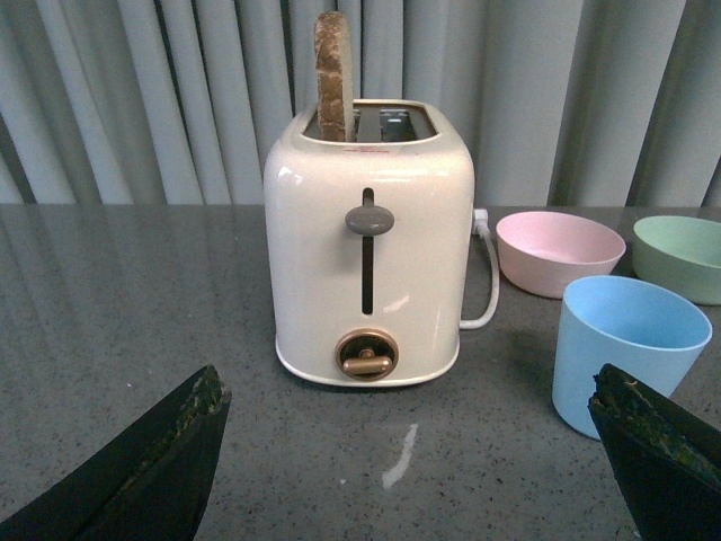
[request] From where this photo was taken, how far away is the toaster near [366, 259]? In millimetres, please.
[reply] Somewhere near 246 mm.
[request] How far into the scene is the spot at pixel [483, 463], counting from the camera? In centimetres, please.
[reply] About 26.1 cm from the camera.
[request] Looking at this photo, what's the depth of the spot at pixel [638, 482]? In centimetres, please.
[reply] About 8.4 cm from the camera.
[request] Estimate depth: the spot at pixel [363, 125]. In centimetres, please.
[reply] Roughly 34.7 cm.
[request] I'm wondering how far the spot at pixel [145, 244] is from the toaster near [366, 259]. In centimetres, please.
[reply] Somewhere around 36.9 cm.
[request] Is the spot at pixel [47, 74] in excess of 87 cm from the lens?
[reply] no
